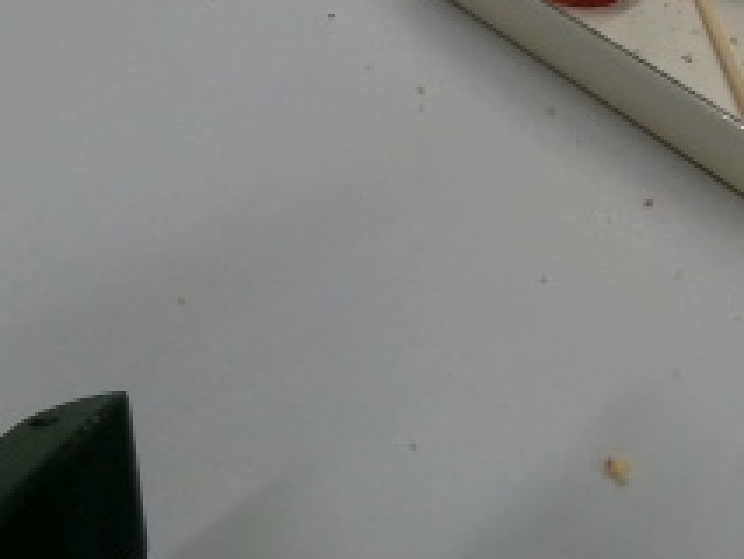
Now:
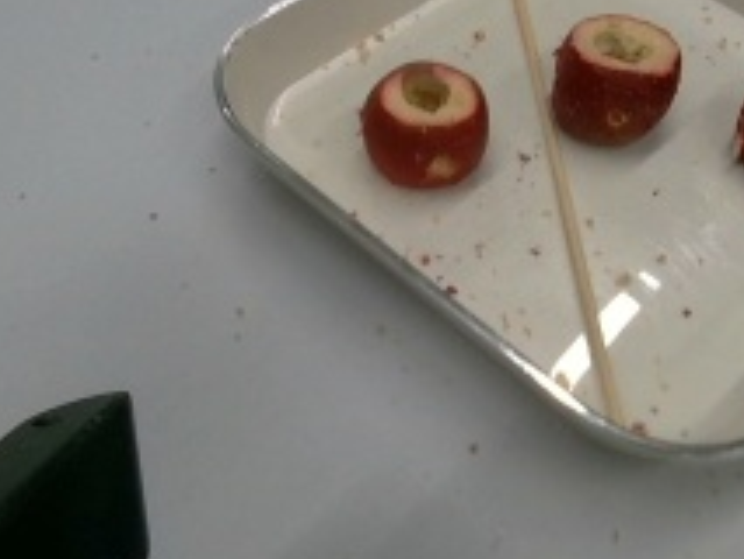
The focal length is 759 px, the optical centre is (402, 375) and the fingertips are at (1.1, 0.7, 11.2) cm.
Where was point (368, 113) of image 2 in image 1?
out of view
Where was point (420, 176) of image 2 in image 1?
out of view
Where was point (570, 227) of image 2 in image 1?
[717, 43]
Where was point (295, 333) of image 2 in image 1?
[473, 109]
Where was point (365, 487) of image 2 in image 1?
[552, 225]
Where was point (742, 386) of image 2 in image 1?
out of view
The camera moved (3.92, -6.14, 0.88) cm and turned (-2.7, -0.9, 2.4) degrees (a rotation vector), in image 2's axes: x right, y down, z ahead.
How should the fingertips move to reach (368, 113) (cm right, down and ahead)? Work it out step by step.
Same point in image 1: out of view, so can't triangulate
Estimated depth ≈ 16.8 cm
Right of the camera = (x - centre x) * depth / focal length = (368 - 402) * 16.8 / 759 = -0.8 cm
Down from the camera = (y - centre y) * depth / focal length = (113 - 375) * 16.8 / 759 = -5.8 cm
Offset = (right, down, depth) - fingertips = (-0.8, -5.8, 16.8) - (1.1, 0.7, 11.2) = (-1.9, -6.5, 5.6) cm
Would the fingertips close on that exact spot? no
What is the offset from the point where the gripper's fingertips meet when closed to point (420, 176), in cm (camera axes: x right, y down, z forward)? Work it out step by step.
Same point in image 1: out of view, so can't triangulate
Estimated depth ≈ 17.1 cm
Right of the camera = (x - centre x) * depth / focal length = (420 - 402) * 17.1 / 759 = 0.4 cm
Down from the camera = (y - centre y) * depth / focal length = (176 - 375) * 17.1 / 759 = -4.5 cm
Offset = (right, down, depth) - fingertips = (0.4, -4.5, 17.1) - (1.1, 0.7, 11.2) = (-0.7, -5.2, 5.9) cm
Would the fingertips close on that exact spot? no
